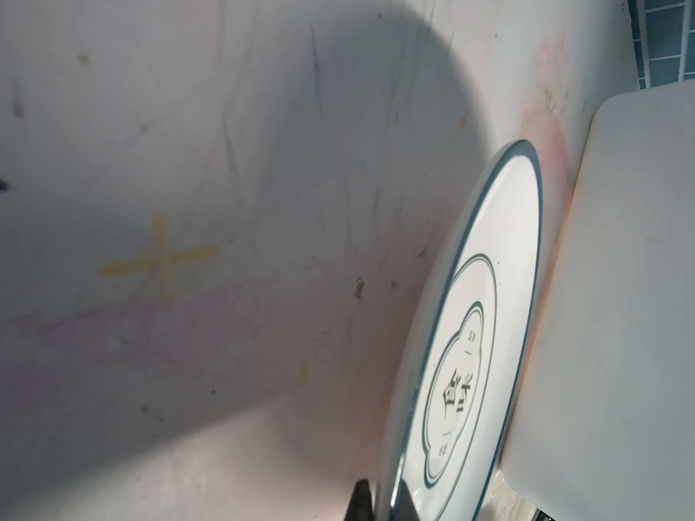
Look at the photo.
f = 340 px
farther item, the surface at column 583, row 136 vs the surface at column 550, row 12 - the surface at column 583, row 136
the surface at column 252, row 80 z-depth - 9 cm
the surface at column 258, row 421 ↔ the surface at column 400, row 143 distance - 10 cm
